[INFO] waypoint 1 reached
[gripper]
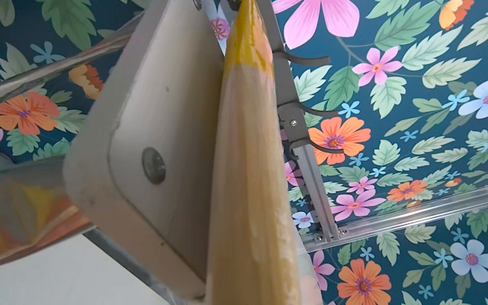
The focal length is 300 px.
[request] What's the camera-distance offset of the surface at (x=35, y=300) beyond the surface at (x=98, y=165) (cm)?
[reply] Around 27.2 centimeters.
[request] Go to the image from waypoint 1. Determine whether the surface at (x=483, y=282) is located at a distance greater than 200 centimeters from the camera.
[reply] No.
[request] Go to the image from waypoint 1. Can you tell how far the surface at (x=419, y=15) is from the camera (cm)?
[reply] Around 33.2 centimeters.
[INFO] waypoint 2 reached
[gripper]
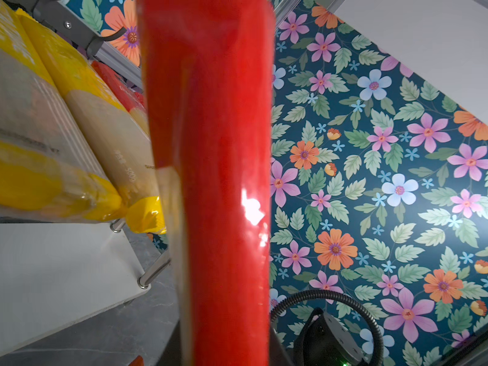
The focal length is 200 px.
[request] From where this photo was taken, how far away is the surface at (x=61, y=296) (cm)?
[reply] Around 32.7 centimeters.
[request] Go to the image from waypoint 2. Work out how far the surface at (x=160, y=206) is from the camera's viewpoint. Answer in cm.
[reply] Around 15.1 centimeters.
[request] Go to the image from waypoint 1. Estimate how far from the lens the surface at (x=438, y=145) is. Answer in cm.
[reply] Around 52.9 centimeters.
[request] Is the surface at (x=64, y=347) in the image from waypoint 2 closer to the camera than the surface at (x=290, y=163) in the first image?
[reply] Yes.
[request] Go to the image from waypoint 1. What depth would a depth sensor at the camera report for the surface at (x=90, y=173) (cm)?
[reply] Around 8.5 centimeters.
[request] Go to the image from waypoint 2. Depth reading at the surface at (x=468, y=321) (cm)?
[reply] Around 61.6 centimeters.
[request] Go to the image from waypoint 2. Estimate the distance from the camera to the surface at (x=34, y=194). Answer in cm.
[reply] Around 8.5 centimeters.
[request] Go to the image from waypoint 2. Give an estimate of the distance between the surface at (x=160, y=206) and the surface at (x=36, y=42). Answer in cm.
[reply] Around 21.9 centimeters.
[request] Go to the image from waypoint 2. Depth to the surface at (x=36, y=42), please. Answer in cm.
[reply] Around 19.4 centimeters.
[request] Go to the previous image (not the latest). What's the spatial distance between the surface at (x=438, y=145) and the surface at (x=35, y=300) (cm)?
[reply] Around 63.5 centimeters.
